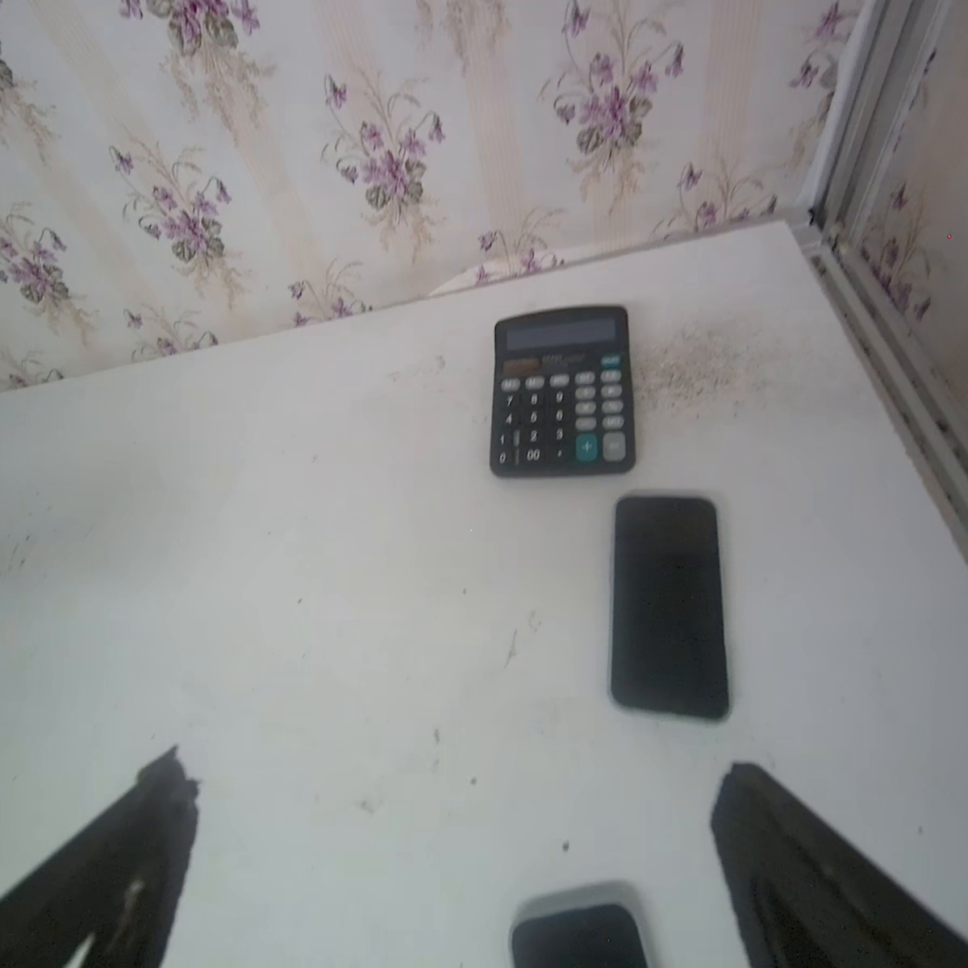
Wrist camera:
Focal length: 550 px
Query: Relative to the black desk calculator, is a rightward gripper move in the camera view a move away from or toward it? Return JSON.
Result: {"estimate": "toward"}
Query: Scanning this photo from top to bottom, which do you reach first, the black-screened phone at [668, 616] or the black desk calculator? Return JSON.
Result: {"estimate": "the black desk calculator"}
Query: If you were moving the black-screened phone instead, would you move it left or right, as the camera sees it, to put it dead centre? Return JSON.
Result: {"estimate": "left"}
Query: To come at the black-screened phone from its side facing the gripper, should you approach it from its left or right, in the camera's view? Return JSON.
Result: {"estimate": "left"}
